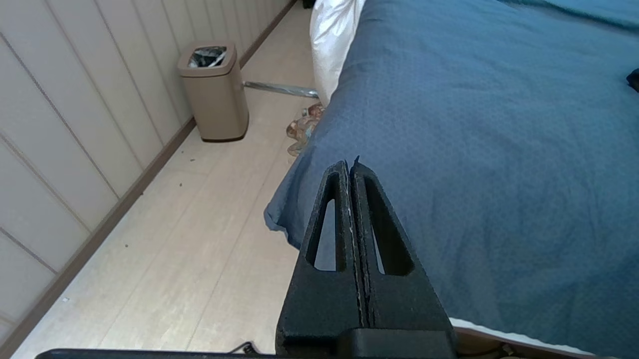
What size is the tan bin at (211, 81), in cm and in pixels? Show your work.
True span ~ 31.3 cm
Endpoints: (203, 41), (223, 141)
Span in pixels = sqrt((223 - 203)**2 + (141 - 41)**2) = 102 px
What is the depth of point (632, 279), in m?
0.296
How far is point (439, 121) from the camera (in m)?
0.315
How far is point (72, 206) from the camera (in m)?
0.714
